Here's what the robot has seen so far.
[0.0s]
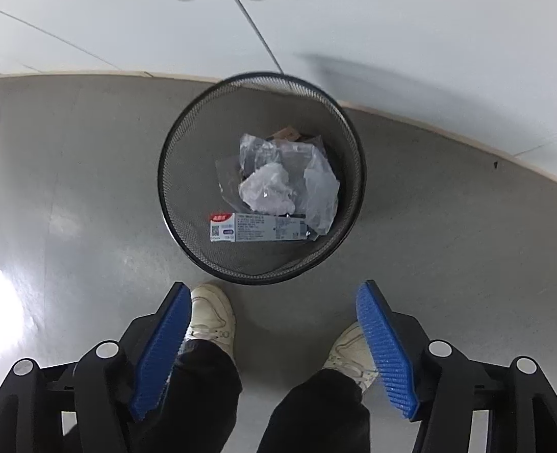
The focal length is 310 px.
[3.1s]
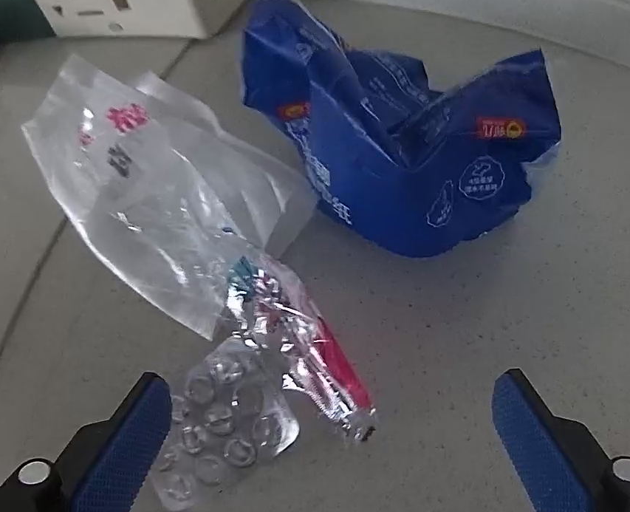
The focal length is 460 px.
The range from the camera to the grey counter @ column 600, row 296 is 19.4 cm.
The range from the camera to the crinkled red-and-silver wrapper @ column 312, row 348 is 16.6 cm.
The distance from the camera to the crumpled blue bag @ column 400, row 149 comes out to 13.2 cm.
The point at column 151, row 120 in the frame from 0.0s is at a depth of 65.4 cm.
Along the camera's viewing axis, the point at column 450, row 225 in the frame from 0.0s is 52.6 cm out.
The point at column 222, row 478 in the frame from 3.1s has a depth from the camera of 18.3 cm.
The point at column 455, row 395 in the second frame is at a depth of 18.6 cm.
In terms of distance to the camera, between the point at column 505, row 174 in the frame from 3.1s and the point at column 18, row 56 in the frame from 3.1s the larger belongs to the point at column 18, row 56 in the frame from 3.1s.
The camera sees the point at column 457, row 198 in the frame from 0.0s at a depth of 51.8 cm.
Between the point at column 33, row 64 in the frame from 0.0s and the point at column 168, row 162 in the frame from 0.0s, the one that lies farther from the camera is the point at column 33, row 64 in the frame from 0.0s.
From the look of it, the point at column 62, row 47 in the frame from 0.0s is 44.5 cm from the camera.
